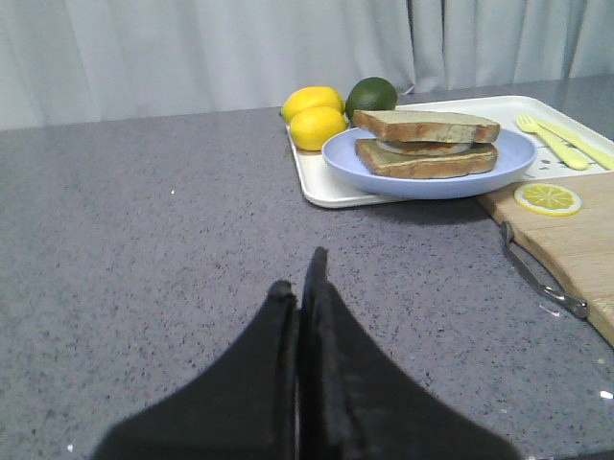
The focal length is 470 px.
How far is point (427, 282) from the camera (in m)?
0.382
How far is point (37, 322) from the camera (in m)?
0.365
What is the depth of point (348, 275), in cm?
39.4
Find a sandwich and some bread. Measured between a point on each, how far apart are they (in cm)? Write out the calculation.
Sandwich: pixel (418, 144), depth ≈ 50.5 cm
Bread: pixel (478, 160), depth ≈ 48.9 cm
Offset across the image ≈ 6.1 cm
Depth offset = 50.5 - 48.9 = 1.6 cm
Distance = √(offset across the image² + depth offset²) = √(6.1² + 1.6²) = 6.3 cm
